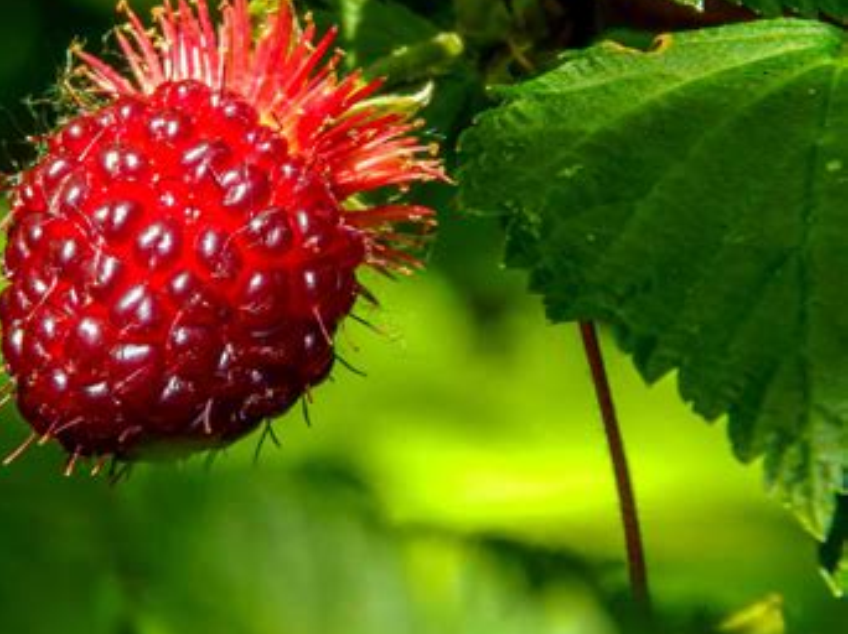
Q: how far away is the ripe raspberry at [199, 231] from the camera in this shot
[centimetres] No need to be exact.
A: 17 centimetres
